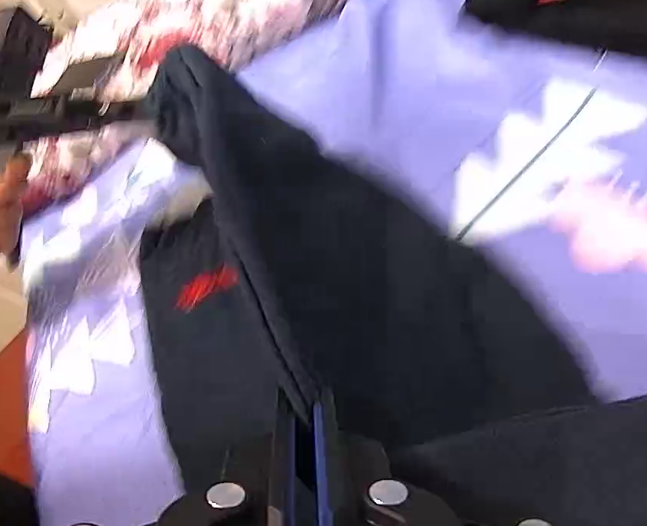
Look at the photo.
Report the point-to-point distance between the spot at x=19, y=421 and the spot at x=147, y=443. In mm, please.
1700 millimeters
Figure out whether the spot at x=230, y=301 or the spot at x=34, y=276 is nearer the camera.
the spot at x=230, y=301
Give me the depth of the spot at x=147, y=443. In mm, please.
258 millimeters
